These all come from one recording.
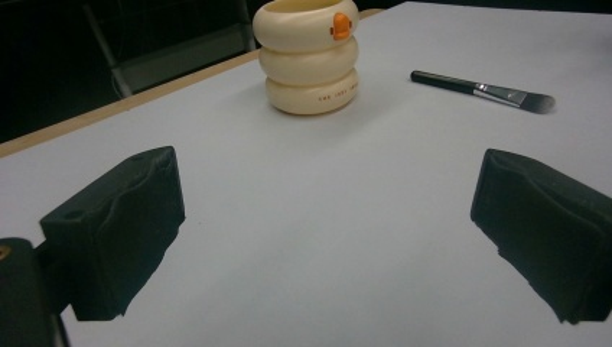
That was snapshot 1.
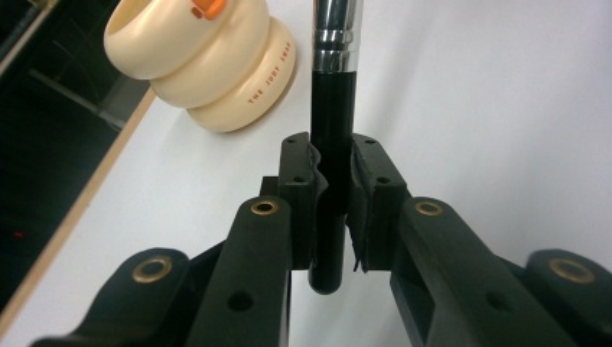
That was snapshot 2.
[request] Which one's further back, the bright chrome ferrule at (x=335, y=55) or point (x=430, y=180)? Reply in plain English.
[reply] Point (x=430, y=180), I'd say.
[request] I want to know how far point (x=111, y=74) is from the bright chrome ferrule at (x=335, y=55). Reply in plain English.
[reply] Around 171.1 cm.
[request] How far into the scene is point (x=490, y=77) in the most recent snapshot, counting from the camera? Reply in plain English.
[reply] About 15.1 cm from the camera.
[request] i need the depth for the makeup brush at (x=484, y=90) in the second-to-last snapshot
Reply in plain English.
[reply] Close to 32.0 cm.
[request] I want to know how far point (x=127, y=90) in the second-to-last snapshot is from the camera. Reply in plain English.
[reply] Looks like 152.7 cm.
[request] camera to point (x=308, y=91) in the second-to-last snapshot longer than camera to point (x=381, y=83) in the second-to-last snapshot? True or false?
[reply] false
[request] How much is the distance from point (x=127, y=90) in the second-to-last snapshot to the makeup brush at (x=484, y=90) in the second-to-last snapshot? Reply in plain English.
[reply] I get 163.7 cm.
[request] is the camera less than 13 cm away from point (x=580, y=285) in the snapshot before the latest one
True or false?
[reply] true
